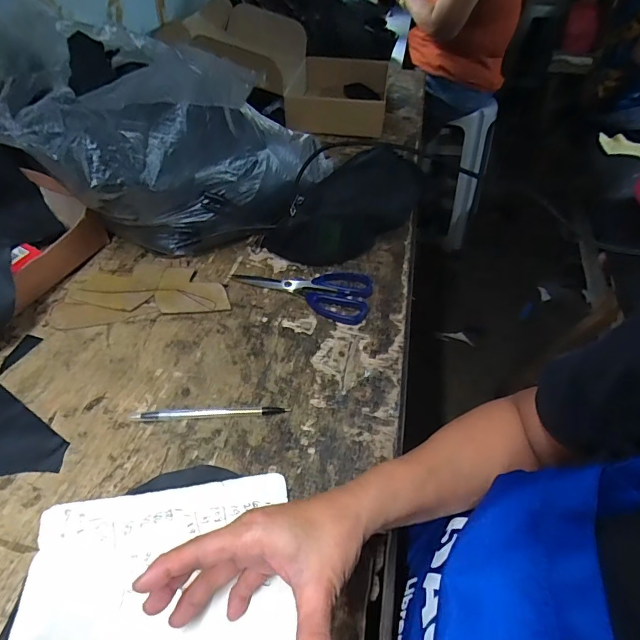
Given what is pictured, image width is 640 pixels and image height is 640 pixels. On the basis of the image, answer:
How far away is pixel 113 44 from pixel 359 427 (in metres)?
0.647

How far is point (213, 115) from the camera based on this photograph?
55.9 centimetres

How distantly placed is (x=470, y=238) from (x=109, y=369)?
66.03 inches

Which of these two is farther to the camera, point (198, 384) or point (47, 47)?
point (47, 47)

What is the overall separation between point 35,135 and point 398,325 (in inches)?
16.94

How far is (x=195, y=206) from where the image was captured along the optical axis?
1.730 feet

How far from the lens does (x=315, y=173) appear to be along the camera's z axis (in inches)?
27.42

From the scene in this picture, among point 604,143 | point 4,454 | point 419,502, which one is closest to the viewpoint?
point 419,502

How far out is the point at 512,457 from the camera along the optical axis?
328 mm

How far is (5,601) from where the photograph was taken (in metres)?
0.307

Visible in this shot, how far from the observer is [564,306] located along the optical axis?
1567 millimetres

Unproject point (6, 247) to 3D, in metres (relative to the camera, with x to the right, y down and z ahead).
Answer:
(-0.320, -0.074, 0.425)

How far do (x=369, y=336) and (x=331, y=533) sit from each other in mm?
276

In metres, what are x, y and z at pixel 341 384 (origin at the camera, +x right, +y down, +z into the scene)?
(0.024, 0.071, 0.456)

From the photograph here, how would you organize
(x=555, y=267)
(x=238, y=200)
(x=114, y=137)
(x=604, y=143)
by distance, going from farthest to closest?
(x=555, y=267)
(x=604, y=143)
(x=238, y=200)
(x=114, y=137)

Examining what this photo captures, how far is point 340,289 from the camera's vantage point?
0.551 meters

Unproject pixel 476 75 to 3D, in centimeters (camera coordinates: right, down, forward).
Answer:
(53.7, -83.8, 142.4)

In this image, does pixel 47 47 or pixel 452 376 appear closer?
pixel 47 47

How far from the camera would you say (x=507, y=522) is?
22.3 centimetres

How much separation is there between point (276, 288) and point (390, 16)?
152.6cm

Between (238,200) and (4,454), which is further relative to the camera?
(238,200)

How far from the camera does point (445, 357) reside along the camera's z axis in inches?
55.07

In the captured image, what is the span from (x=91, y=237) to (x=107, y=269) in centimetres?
6.3
